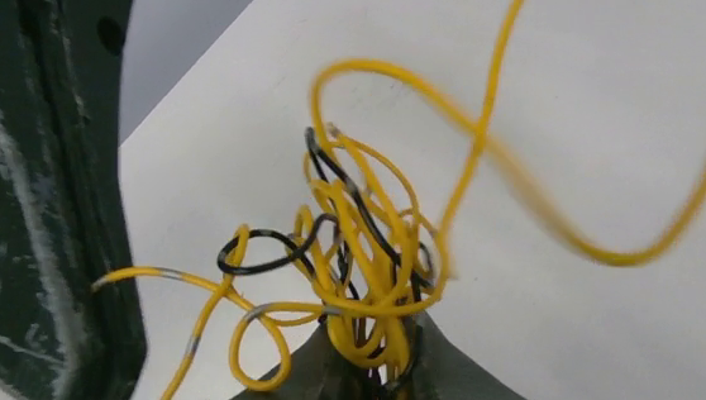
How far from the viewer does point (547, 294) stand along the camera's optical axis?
30.3 cm

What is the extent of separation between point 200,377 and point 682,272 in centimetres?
32.2

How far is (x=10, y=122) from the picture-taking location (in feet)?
0.348

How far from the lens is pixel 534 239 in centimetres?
32.4

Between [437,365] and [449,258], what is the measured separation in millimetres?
258

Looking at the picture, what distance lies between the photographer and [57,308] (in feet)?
0.319

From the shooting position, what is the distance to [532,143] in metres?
0.359

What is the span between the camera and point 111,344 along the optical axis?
0.097 metres

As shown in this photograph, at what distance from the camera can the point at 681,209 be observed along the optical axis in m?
0.290

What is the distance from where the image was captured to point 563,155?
1.127 feet

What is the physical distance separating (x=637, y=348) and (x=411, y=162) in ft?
0.652

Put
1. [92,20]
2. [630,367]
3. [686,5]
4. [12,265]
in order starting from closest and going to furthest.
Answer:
1. [12,265]
2. [92,20]
3. [630,367]
4. [686,5]

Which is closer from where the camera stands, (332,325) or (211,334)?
(332,325)

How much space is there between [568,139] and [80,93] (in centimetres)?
30.3

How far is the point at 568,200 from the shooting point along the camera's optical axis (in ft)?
1.067

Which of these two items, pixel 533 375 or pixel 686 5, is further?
pixel 686 5

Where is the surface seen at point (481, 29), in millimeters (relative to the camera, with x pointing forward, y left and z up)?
(436, -102, 133)

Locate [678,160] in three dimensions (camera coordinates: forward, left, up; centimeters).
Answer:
(30.5, -18.7, 2.3)

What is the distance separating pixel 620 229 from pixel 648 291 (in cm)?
4.0

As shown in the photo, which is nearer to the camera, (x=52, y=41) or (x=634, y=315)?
(x=52, y=41)

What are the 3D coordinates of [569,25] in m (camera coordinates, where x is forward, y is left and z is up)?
(0.394, -0.157, 0.125)

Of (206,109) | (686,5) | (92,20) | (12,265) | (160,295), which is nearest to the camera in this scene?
(12,265)

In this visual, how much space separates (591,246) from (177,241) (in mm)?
342
